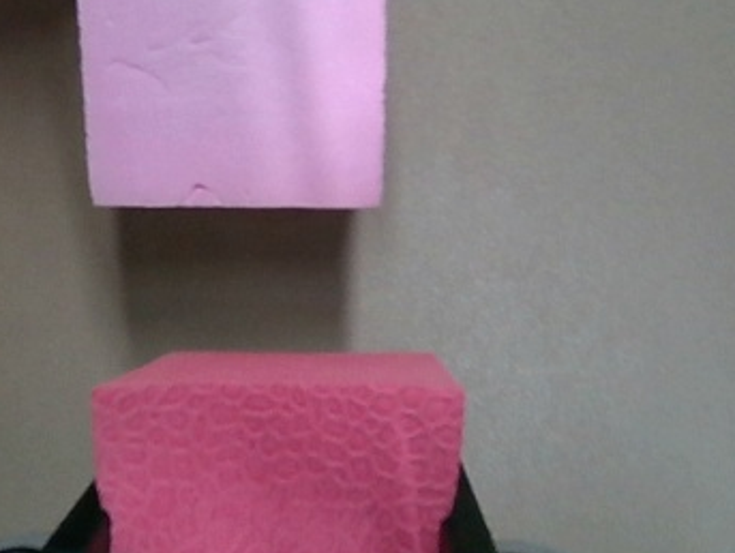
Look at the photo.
What's the depth of the red block @ (277, 530) in this frame in cm? Just the number.
13.1
Distance of point (13, 20) from the lens in cm? Just the number.
21.6
Give me the range from the camera to point (189, 256). (in cm) Just the number.
23.6
Is point (511, 223) further back in the scene than point (226, 446)? Yes or no?
yes
Measure the straight-line distance from point (511, 223) to the red block @ (277, 530). (in cm) Just the number.
13.2
Point (481, 474) closer than 40 cm to the lens? Yes or no?
yes
Looking at this photo, what's the depth of point (425, 416) in cm? Just the number.
13.1
